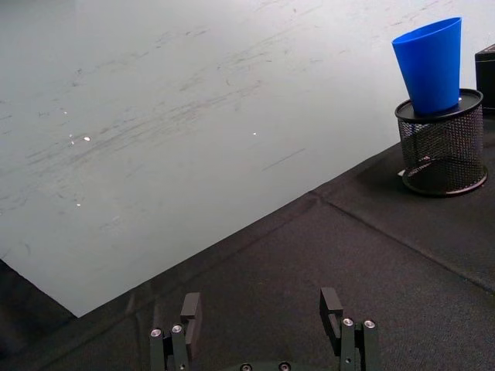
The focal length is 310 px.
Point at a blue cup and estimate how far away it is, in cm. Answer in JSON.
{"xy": [427, 50], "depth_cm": 29.5}
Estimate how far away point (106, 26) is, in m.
0.551
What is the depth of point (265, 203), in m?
0.767
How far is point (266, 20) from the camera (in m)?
0.630
